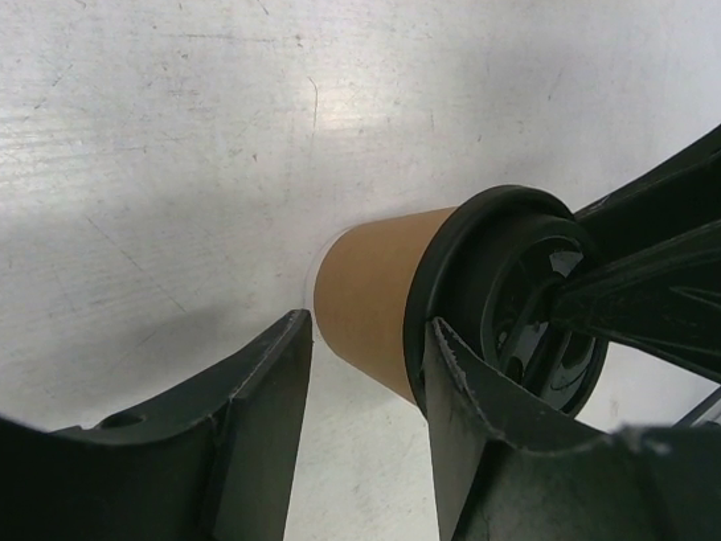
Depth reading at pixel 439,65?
Pixel 439,65 sits about 263mm away.
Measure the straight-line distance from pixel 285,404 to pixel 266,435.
Best guess: 17mm.
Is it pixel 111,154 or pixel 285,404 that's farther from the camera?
Looks like pixel 111,154.
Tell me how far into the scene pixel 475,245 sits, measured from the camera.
154mm or so.
